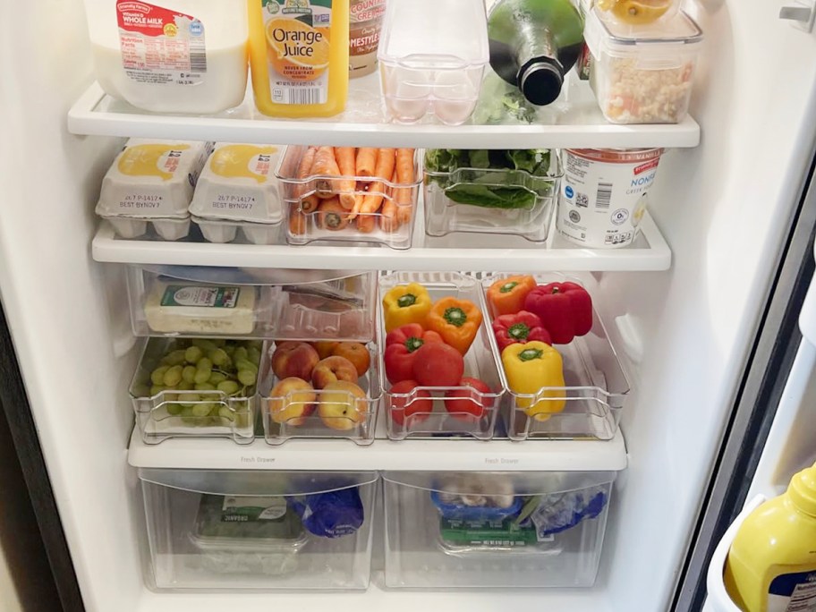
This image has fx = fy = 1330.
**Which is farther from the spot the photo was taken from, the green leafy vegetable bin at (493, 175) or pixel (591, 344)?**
Pixel (591, 344) is farther.

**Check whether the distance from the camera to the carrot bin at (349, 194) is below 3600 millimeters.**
Yes

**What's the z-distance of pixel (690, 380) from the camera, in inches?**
About 60.4 inches.

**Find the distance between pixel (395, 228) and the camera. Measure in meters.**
About 1.568 meters from the camera.

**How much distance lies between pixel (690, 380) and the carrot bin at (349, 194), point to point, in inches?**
Roughly 17.7 inches in a straight line.

